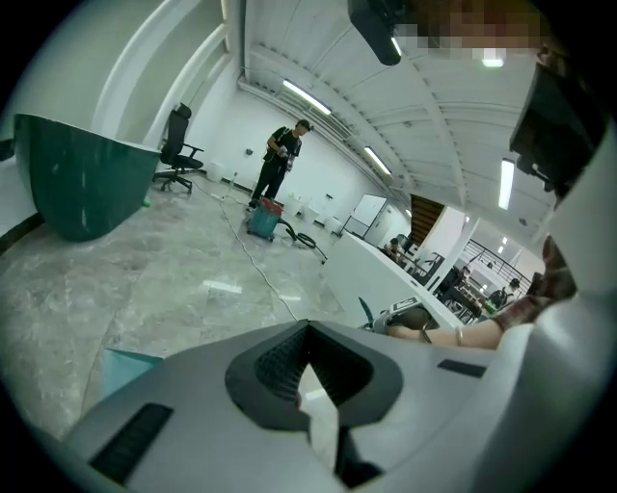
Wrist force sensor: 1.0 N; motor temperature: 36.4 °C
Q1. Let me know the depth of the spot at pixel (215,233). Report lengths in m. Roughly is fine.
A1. The spot at pixel (215,233) sits about 1.3 m away.

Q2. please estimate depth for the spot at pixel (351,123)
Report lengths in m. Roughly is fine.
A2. I'd say 3.0 m.

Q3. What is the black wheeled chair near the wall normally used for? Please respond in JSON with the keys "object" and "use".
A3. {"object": "black wheeled chair", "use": "sitting, typically at a desk"}

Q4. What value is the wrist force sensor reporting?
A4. The wrist force sensor is reporting 1.0 N.

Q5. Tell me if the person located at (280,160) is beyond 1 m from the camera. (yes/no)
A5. yes

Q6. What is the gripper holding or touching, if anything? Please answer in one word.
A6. Nothing

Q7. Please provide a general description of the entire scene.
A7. The photograph shows a bright indoor space with white walls, a glossy grey floor and long ceiling lights, viewed through a wide-angle lens. A person in dark clothing stands near a teal and red machine with a hose, while a large dark green object and a black office chair are on the left. On the right, beyond a low white partition, other people are in a work area.

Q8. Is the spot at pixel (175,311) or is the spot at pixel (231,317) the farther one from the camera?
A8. The spot at pixel (231,317), I'd say.

